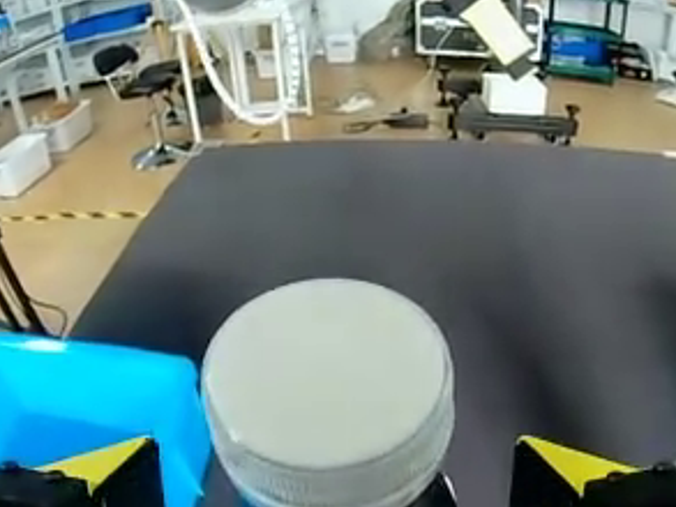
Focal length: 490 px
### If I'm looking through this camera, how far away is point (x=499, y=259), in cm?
Maybe 40.4 centimeters.

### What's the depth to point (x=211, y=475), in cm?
Roughly 25.2 centimeters.

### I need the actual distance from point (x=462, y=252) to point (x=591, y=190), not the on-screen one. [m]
Roughly 0.206 meters.

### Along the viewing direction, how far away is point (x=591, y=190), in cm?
Estimated at 49.3 centimeters.

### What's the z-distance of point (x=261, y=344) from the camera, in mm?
Close to 73 millimeters.

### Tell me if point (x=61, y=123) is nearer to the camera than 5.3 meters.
Yes

